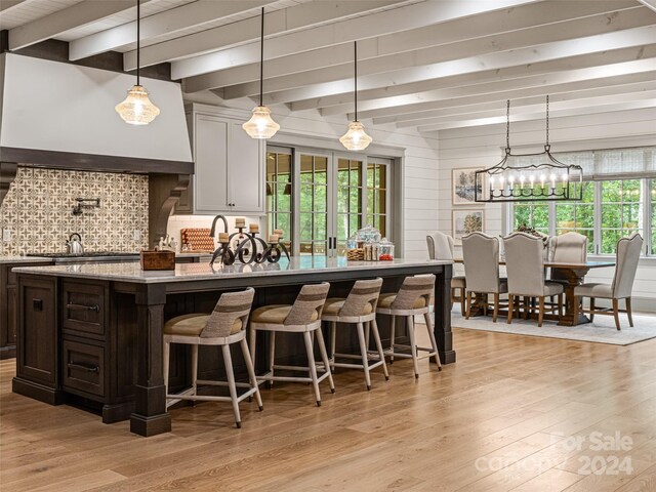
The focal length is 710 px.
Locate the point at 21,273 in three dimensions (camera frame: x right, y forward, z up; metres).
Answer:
(-2.09, 4.85, -0.18)

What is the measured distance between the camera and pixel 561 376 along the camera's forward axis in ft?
17.8

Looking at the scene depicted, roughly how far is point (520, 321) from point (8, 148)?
5878 millimetres

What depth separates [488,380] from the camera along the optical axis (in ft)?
17.4

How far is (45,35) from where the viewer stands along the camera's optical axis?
5.62 m

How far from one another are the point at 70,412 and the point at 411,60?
4269mm

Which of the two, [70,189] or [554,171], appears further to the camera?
[554,171]

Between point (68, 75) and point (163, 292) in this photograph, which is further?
point (68, 75)

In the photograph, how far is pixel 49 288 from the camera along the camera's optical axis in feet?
15.1

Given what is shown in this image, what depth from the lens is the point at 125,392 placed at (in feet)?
14.0

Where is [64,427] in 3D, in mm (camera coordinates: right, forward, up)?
(-1496, 4039, -1031)

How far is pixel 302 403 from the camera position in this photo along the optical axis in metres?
4.62

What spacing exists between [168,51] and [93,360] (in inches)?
123

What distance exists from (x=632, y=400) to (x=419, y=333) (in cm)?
294

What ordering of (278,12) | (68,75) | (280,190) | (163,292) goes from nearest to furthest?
(163,292) → (278,12) → (68,75) → (280,190)

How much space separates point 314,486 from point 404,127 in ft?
25.9

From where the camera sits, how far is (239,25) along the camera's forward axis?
5.77 m

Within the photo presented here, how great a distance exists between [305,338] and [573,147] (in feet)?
22.0

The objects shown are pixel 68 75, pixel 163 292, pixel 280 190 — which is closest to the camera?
pixel 163 292

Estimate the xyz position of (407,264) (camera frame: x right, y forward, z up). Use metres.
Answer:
(0.63, 5.67, -0.15)

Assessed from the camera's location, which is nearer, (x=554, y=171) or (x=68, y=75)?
(x=68, y=75)

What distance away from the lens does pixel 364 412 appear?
14.4ft

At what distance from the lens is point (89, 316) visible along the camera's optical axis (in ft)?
14.2
